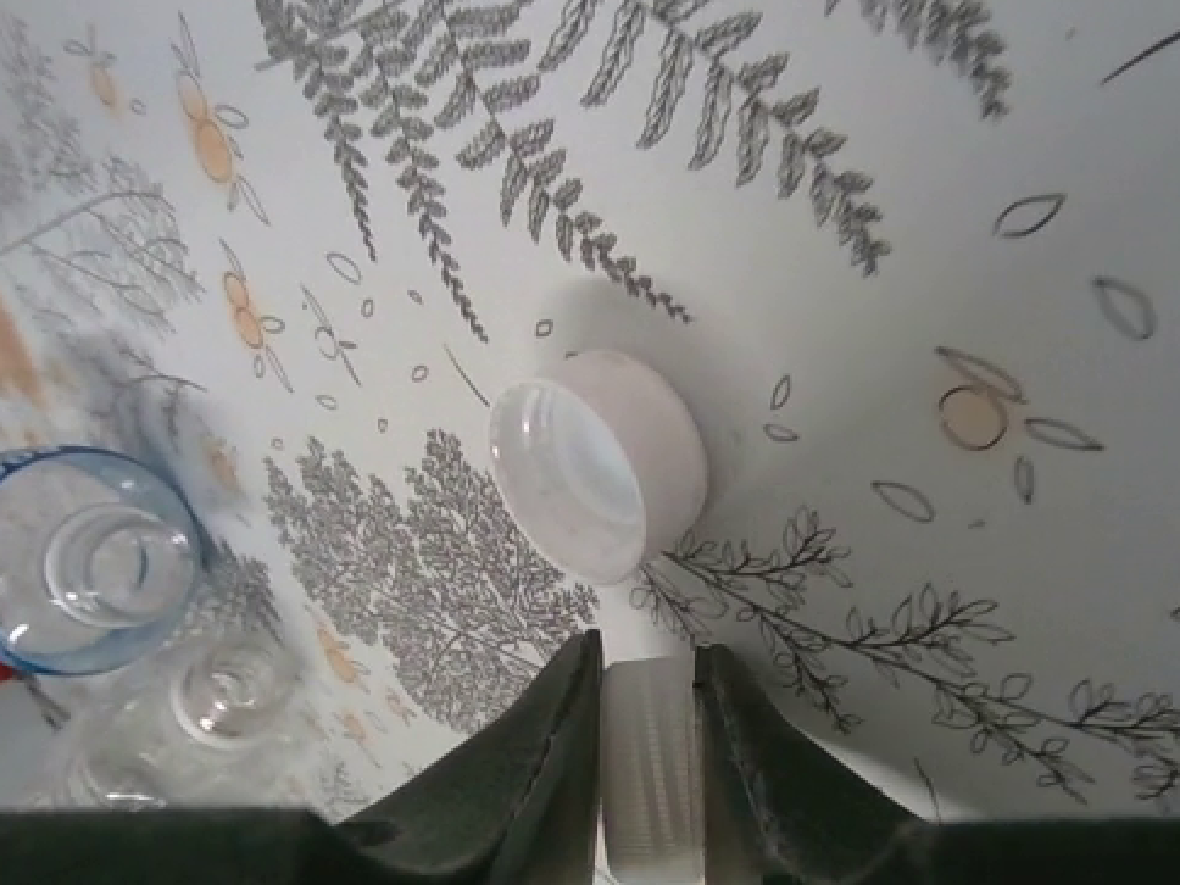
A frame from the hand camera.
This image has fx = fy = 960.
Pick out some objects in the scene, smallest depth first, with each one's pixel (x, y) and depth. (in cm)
1. white plastic cap: [649, 730], 13.8 cm
2. white plastic cap: [596, 459], 14.2 cm

